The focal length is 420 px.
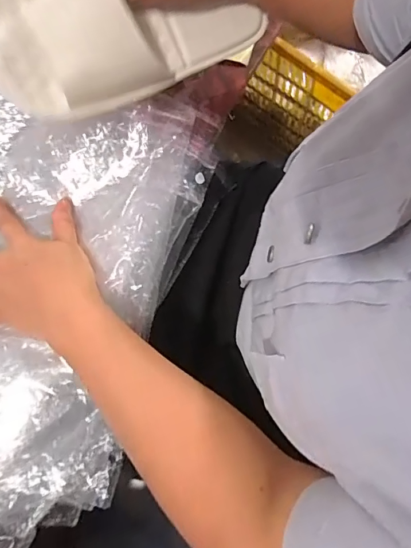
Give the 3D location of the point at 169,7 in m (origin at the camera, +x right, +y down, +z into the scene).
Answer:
(-0.034, -0.256, 0.358)

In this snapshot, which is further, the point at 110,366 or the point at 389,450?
the point at 110,366

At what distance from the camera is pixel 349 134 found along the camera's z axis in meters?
0.248

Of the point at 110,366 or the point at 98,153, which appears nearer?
the point at 110,366

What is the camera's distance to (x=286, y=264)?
0.971 ft

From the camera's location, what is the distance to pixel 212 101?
47.4cm

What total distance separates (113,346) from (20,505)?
0.136 meters

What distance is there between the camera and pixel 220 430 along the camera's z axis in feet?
1.114

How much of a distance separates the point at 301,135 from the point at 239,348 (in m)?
0.818

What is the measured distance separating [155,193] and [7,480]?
10.76 inches

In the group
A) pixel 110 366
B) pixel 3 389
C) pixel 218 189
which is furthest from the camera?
pixel 218 189

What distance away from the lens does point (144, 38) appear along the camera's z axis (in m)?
0.362

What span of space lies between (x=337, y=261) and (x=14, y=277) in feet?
0.956

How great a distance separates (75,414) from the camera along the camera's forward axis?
1.312 feet

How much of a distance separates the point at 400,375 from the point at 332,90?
0.782 meters

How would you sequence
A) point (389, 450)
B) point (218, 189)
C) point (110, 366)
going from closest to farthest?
point (389, 450), point (110, 366), point (218, 189)

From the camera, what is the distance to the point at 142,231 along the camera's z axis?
0.423 meters

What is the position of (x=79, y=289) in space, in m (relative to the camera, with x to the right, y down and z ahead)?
(-0.107, 0.007, 0.378)

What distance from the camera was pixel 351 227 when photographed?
23.5 centimetres

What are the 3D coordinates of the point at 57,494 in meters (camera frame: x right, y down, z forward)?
(-0.114, 0.166, 0.377)

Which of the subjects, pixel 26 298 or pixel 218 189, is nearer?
pixel 26 298

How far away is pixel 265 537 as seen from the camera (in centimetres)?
28.5

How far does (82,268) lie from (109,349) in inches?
3.04
